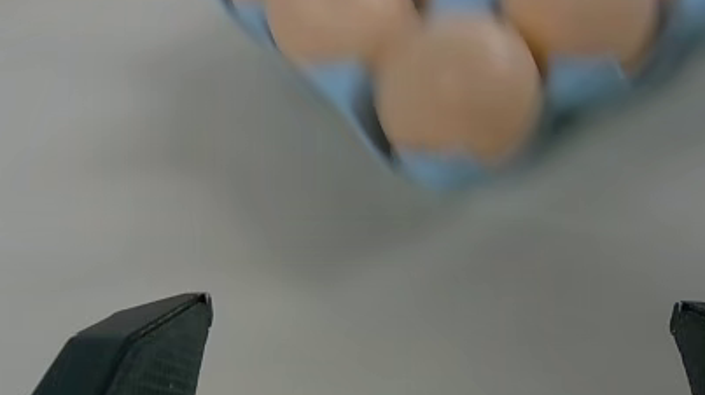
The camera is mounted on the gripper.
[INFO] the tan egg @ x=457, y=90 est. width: 45 millimetres
